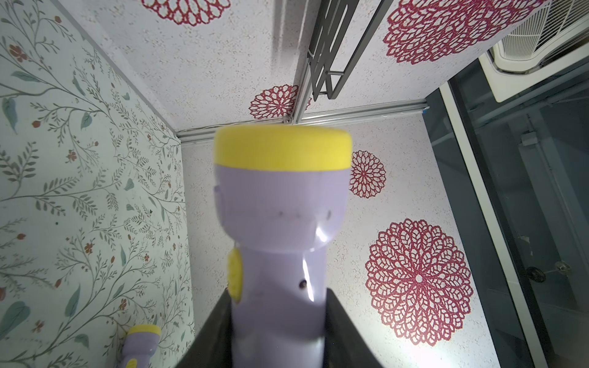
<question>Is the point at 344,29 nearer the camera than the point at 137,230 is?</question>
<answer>Yep</answer>
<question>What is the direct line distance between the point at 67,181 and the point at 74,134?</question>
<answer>Estimated: 6.1 cm.</answer>
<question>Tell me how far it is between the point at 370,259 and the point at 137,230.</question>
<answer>70.3 cm</answer>
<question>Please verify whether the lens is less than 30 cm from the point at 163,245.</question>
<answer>Nope</answer>
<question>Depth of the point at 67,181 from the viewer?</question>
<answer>Around 24.6 cm.</answer>
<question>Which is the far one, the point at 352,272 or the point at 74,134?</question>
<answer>The more distant is the point at 352,272.</answer>
